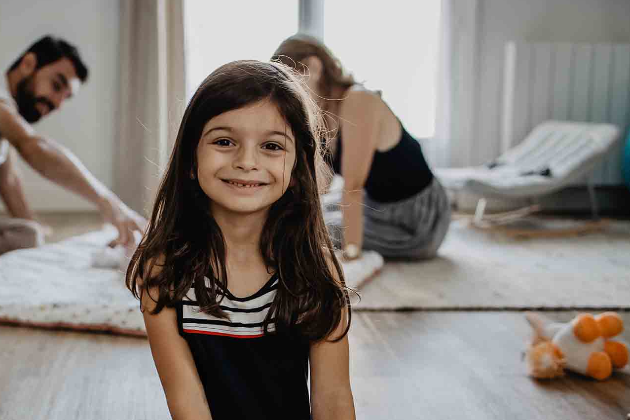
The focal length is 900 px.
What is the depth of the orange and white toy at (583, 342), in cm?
197.3
